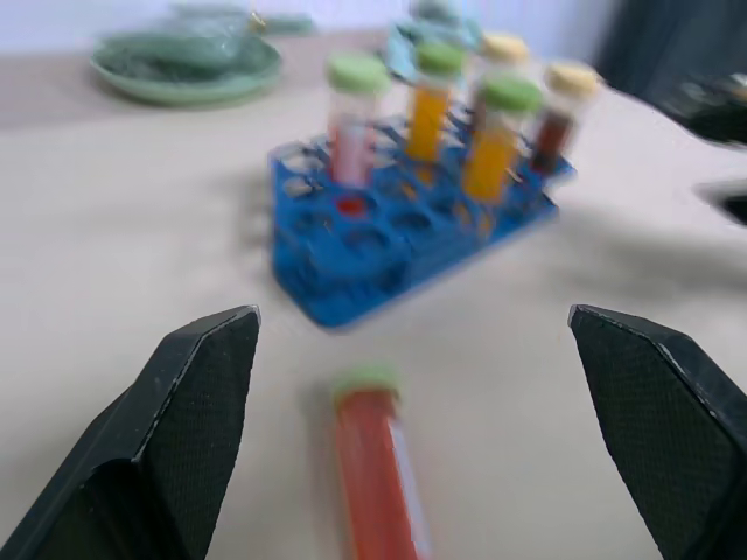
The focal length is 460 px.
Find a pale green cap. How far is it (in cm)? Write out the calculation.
Position in the image: (354, 72)
Endpoints: (327, 74), (386, 74)
Size in the image = 386 - 327 = 59 px
True size ≈ 3.5 cm
Distance = focal length · true size / size in the image = 460 · 3.5 / 59 = 27.3 cm
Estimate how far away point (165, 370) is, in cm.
6.8
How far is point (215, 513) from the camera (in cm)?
7.5
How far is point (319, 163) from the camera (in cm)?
32.6
